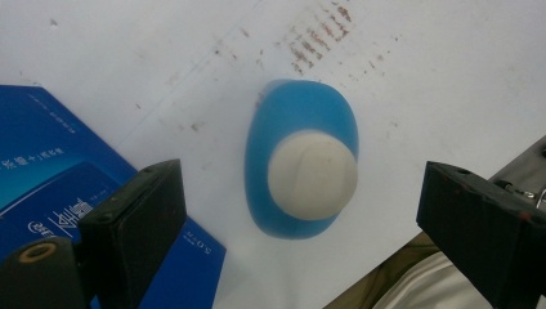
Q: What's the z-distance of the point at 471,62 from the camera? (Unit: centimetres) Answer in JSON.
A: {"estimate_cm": 30}
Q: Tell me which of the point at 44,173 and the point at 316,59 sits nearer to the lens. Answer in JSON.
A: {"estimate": "point at 44,173"}
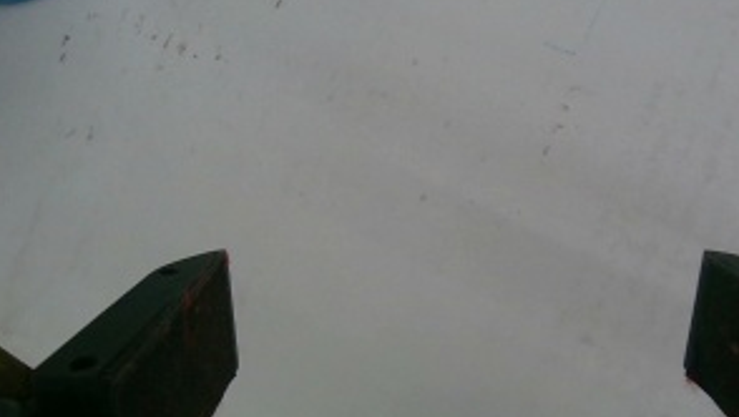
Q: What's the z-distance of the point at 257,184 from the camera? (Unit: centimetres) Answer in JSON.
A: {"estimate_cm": 29}
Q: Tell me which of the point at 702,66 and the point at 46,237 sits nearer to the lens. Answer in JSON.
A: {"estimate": "point at 702,66"}
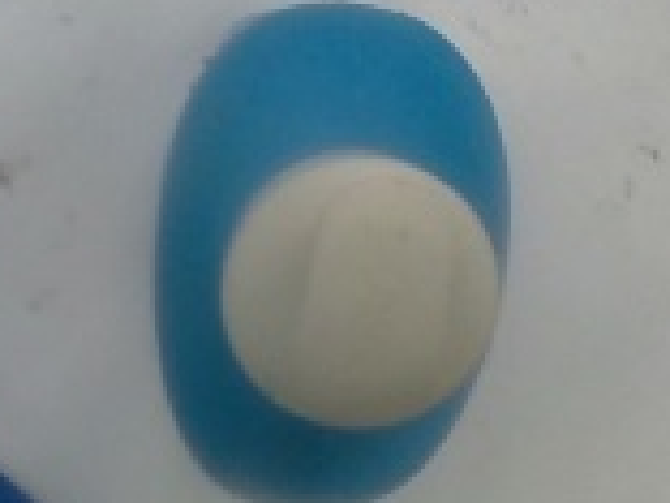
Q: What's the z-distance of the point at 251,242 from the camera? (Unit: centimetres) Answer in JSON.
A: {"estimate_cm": 11}
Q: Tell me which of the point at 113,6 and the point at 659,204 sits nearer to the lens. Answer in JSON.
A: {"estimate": "point at 113,6"}
